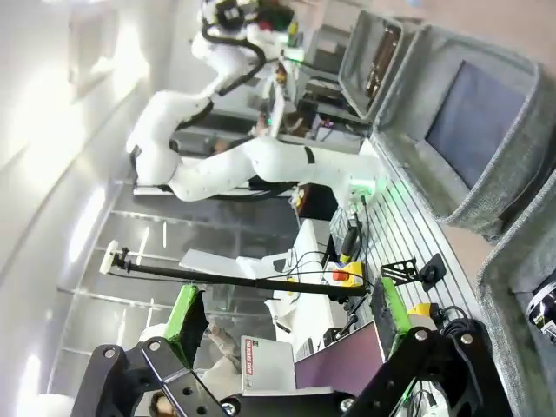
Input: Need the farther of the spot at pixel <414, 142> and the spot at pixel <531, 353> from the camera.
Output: the spot at pixel <414, 142>
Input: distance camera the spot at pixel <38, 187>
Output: approx. 1.84 m
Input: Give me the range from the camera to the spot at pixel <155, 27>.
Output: approx. 3.64 m
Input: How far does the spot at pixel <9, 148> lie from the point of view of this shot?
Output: approx. 1.43 m
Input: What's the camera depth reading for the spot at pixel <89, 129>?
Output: approx. 2.55 m
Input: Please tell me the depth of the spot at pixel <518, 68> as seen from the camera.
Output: approx. 0.29 m
